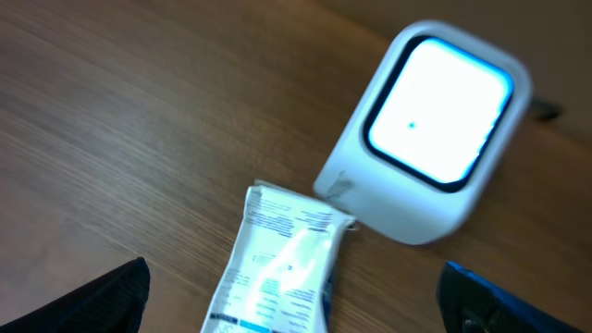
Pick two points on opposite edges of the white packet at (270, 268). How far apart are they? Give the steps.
Actual size: about 6.5 cm
Edges: (230, 257), (323, 284)
Apparent size = sqrt((323 - 230)^2 + (284 - 257)^2) = 97 px
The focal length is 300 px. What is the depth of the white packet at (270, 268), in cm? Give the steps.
Distance = focal length * actual size / apparent size = 300 * 6.5 / 97 = 20.1 cm
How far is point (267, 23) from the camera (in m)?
0.291
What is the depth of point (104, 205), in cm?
22.0
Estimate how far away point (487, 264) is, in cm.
23.5
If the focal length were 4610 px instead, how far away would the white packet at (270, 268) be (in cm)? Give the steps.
Distance = focal length * actual size / apparent size = 4610 * 6.5 / 97 = 308.9 cm
